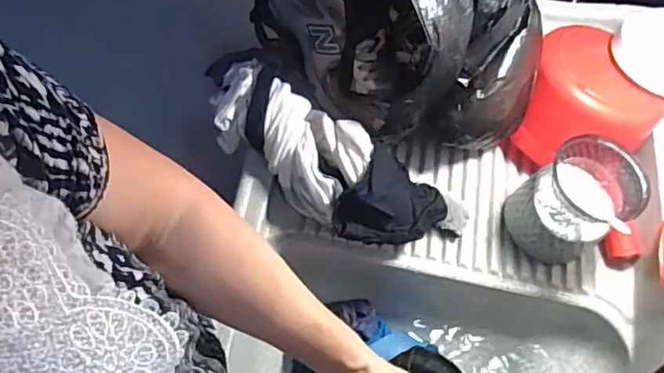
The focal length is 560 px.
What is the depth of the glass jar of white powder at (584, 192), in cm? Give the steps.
Endpoints: (504, 201), (648, 201)
Physical span: about 16.4 cm
Span in the image = 648 - 504 = 144 px
Distance from the camera = focal length * physical span / span in the image = 560 * 16.4 / 144 = 63.8 cm
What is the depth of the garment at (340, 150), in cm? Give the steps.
Endpoints: (225, 55), (459, 238)
Physical span: about 32.7 cm
Span in the image = sqrt((459 - 225)^2 + (238 - 55)^2) = 297 px
Distance from the camera = focal length * physical span / span in the image = 560 * 32.7 / 297 = 61.7 cm
